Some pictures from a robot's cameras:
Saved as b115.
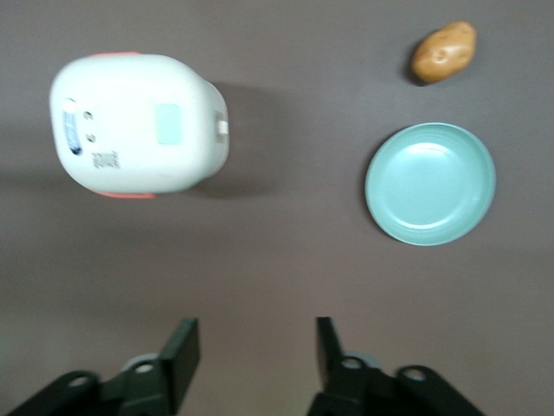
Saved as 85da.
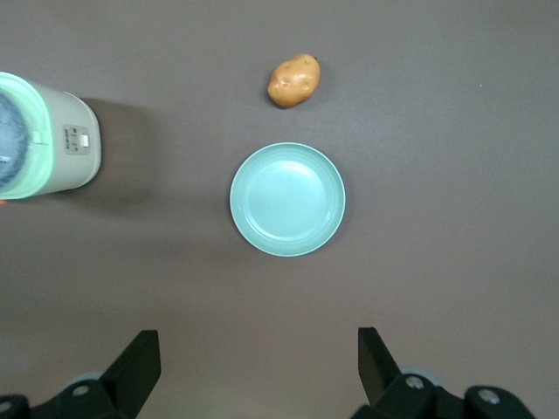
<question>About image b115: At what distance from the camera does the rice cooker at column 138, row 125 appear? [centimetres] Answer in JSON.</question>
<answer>{"answer_cm": 38.1}</answer>
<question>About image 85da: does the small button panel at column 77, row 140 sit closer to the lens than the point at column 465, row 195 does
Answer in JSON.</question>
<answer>{"answer": true}</answer>
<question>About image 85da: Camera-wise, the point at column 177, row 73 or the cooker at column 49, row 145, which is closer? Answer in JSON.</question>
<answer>{"answer": "cooker at column 49, row 145"}</answer>
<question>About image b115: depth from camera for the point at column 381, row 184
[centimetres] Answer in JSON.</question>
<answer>{"answer_cm": 54.1}</answer>
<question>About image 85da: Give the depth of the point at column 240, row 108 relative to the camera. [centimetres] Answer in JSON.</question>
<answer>{"answer_cm": 57.5}</answer>
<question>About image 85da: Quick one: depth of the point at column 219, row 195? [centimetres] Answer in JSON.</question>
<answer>{"answer_cm": 59.9}</answer>
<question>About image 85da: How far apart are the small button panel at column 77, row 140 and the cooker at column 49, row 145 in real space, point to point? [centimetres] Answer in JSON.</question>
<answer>{"answer_cm": 6.4}</answer>
